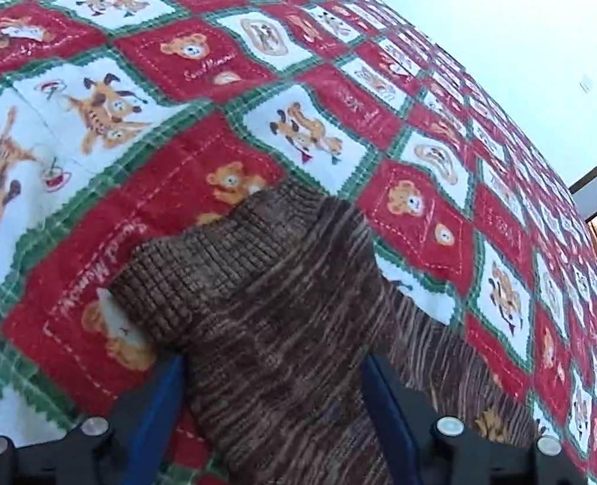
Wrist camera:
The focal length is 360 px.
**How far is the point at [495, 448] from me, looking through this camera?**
approximately 0.06 meters

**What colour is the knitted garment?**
The knitted garment is a streaky brown.

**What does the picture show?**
A knitted garment with a ribbed edge lies on a patchwork-patterned quilt decorated with cartoon animals, with gripper fingers at the bottom of the view.

